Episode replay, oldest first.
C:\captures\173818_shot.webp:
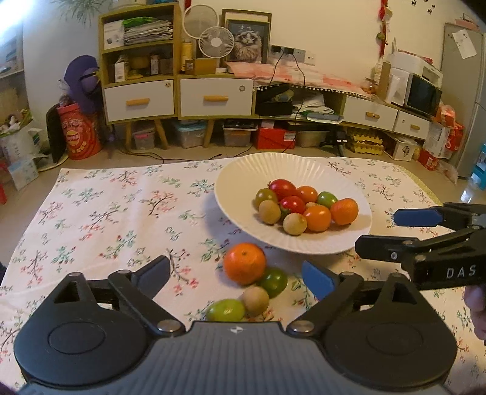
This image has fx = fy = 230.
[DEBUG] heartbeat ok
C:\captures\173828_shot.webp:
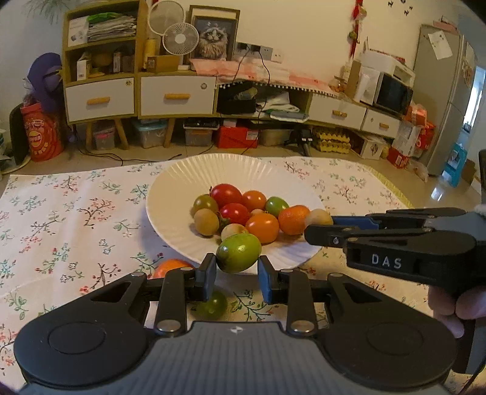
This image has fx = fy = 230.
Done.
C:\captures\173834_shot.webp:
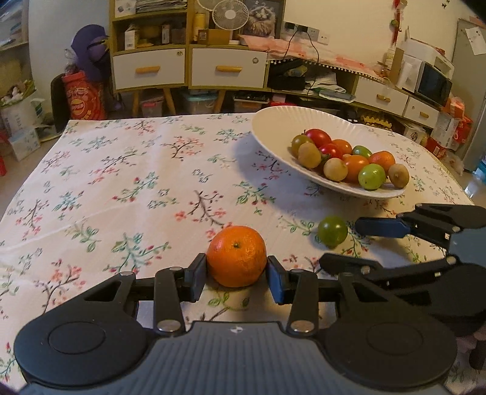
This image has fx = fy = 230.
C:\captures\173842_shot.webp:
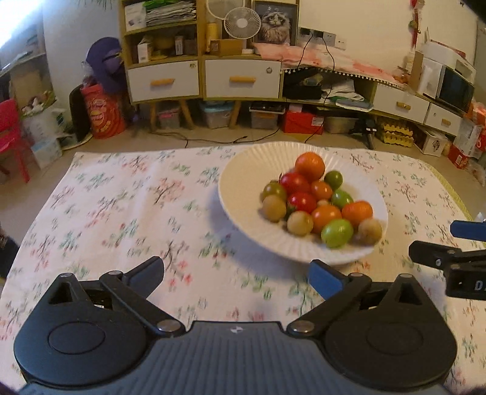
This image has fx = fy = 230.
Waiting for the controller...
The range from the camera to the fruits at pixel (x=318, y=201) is 26.4 cm.
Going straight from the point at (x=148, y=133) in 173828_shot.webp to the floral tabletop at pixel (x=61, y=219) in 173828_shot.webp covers 95.2 cm.
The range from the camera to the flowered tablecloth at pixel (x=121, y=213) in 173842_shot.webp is 27.9 cm.
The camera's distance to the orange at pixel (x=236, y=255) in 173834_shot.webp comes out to 13.4 cm.
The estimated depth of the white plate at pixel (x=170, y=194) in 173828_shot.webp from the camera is 26.0 cm.
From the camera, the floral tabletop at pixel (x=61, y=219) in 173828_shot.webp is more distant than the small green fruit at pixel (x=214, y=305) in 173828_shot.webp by 6.2 cm.
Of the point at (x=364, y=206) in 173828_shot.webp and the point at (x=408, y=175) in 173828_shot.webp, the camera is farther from the point at (x=408, y=175) in 173828_shot.webp.
